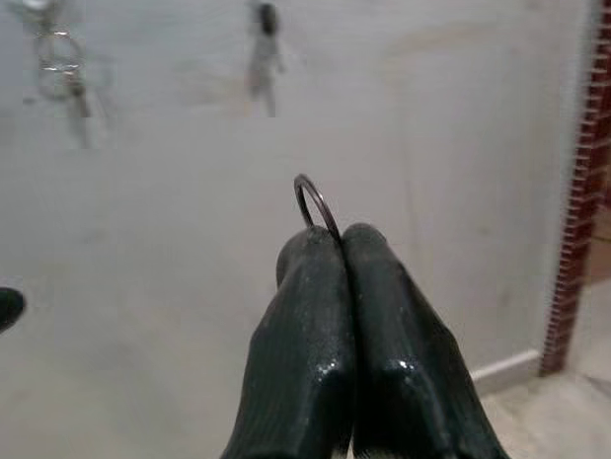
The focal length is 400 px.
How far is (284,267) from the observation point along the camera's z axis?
3.27 inches

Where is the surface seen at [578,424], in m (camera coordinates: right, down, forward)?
(0.574, 0.410, 0.840)

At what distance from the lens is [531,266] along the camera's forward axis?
2.759ft

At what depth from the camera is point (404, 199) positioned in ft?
2.283

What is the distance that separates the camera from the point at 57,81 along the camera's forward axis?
18.96 inches

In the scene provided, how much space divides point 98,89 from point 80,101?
0.089 ft

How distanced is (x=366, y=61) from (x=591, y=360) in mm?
882

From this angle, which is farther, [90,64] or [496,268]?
[496,268]

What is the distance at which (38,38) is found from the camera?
1.498ft

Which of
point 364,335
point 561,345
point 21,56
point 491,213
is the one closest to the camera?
point 364,335

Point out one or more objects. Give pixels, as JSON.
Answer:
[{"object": "thin metal key ring", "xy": [313, 201]}]

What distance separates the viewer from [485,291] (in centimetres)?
83.8

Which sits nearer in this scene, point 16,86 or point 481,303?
point 16,86

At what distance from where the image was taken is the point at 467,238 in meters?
0.785

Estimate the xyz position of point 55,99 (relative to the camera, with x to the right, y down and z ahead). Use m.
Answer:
(-0.309, -0.161, 0.489)

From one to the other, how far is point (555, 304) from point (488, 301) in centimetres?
15.7

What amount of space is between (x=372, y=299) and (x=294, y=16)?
534 mm

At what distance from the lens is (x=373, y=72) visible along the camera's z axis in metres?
0.573
